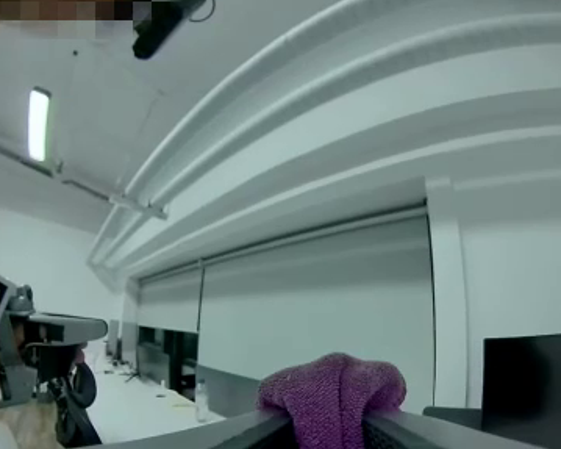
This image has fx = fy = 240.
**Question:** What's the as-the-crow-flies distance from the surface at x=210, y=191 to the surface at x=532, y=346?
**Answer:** Approximately 172.9 centimetres.

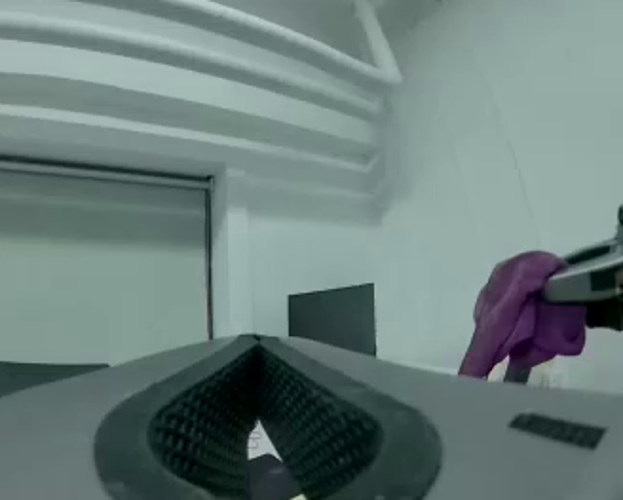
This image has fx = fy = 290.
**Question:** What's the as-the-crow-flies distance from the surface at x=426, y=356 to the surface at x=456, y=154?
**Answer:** Approximately 116.6 centimetres.

